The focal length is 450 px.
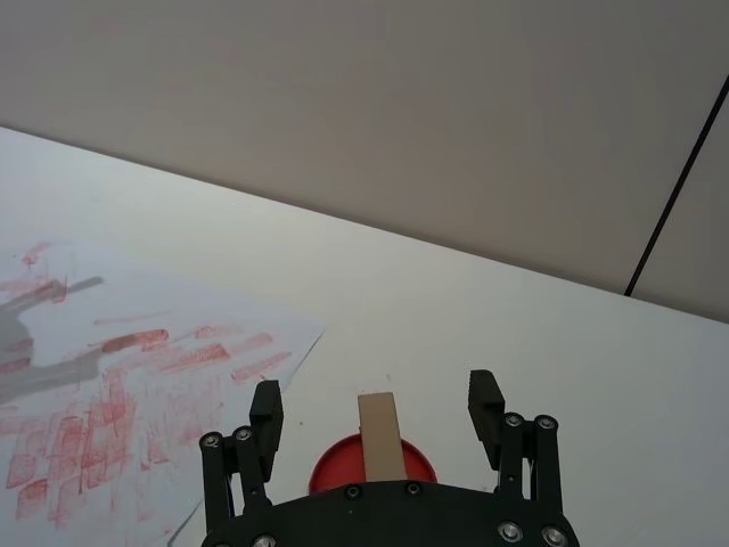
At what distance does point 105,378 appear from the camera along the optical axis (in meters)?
0.283

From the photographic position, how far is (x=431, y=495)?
0.349 feet

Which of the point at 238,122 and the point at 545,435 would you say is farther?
the point at 238,122

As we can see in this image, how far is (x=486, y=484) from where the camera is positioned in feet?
0.798

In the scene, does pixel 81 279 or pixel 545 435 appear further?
pixel 81 279

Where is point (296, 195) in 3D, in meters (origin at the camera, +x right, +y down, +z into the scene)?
(-0.069, -0.083, 0.473)

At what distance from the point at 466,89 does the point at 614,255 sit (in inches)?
7.01

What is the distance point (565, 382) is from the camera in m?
0.302

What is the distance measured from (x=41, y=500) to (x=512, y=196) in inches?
14.41

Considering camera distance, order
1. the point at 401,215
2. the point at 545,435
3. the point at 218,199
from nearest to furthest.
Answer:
the point at 545,435
the point at 401,215
the point at 218,199

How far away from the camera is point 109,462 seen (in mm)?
239

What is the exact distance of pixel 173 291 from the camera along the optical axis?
1.171ft

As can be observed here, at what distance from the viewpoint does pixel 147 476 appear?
0.768 feet

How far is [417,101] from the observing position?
36.1 centimetres

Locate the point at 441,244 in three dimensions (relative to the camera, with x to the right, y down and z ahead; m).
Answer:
(0.076, -0.028, 0.429)

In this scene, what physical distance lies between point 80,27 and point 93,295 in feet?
1.050

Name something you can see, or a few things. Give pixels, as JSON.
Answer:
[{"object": "stamp", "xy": [381, 438]}]

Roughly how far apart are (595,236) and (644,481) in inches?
7.30
